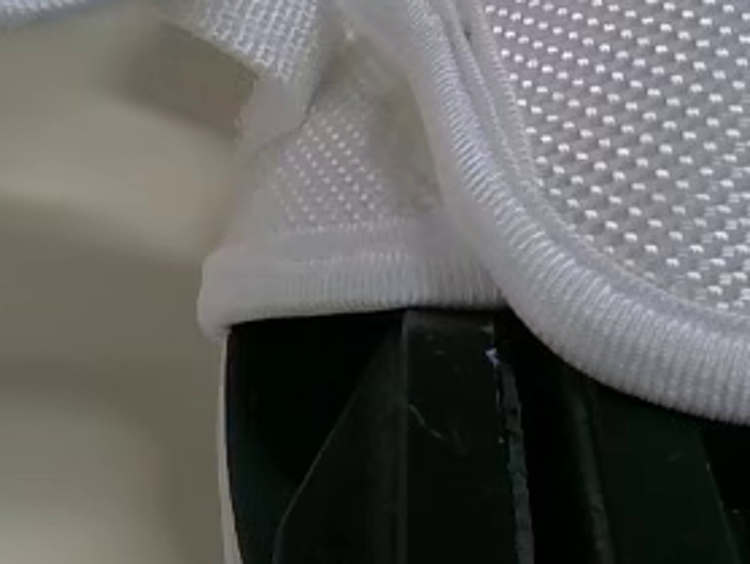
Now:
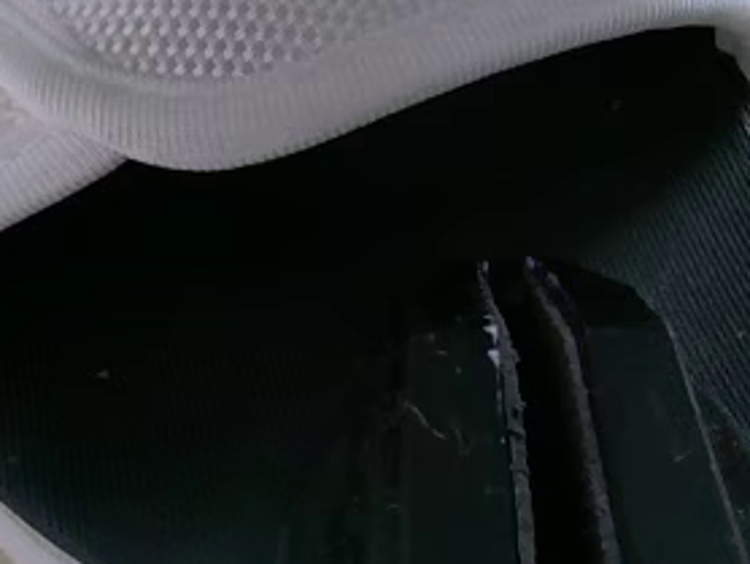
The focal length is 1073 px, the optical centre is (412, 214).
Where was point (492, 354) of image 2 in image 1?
on the gripper
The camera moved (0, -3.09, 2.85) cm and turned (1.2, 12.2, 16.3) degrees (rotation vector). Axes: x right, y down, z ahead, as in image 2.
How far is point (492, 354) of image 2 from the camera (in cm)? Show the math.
Same point in image 1: it moves with the camera, so can't triangulate
Depth ≈ 7.4 cm
